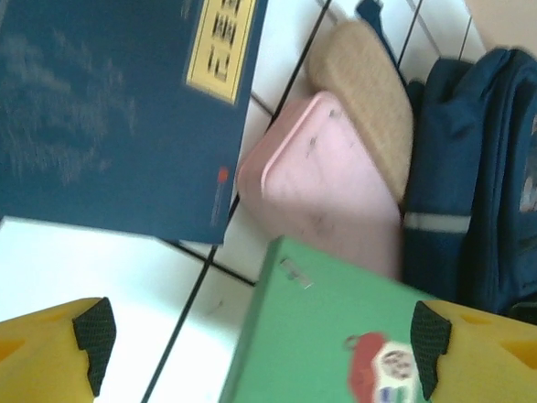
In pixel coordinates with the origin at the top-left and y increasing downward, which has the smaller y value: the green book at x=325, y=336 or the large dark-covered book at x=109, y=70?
The large dark-covered book
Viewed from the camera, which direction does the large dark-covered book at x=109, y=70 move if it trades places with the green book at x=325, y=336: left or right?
Right
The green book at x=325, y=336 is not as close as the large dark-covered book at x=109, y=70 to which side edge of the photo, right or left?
Left
